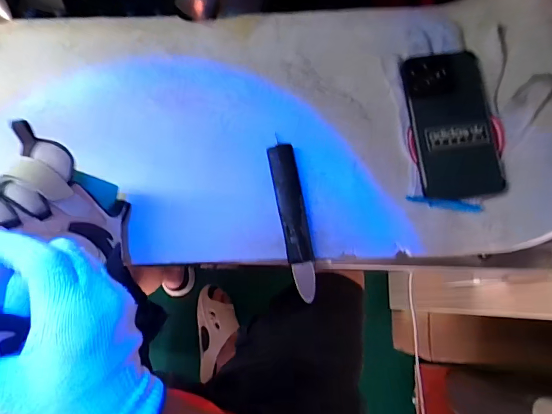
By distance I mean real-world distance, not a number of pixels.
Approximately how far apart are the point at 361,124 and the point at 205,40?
213 millimetres

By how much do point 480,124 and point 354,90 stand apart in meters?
0.139

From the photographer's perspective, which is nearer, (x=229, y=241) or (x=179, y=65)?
(x=229, y=241)

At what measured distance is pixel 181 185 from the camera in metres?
0.442

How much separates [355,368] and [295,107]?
0.383 m

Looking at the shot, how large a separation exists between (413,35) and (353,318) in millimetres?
406

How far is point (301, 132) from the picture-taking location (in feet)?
1.488

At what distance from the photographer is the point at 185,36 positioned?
475 millimetres

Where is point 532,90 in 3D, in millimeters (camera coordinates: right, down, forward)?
(260, -119, 410)

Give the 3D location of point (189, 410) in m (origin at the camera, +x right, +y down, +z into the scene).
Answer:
(-0.066, 0.155, 0.297)

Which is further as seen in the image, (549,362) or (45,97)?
(549,362)

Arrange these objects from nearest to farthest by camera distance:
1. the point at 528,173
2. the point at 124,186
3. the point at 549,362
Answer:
the point at 528,173, the point at 124,186, the point at 549,362

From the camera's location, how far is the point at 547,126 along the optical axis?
390 millimetres

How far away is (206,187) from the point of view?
441 millimetres

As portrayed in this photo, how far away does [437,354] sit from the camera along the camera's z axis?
2.849 ft

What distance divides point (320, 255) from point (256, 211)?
0.274 ft

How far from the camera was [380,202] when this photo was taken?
17.00 inches

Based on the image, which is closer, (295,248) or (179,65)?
(295,248)

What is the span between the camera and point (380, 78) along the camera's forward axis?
45.2 centimetres

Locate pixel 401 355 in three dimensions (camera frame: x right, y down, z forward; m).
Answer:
(0.334, 0.396, 1.059)

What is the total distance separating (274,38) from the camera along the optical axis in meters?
0.470

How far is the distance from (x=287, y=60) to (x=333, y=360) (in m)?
0.420

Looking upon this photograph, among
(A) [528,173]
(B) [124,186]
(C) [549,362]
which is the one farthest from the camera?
(C) [549,362]
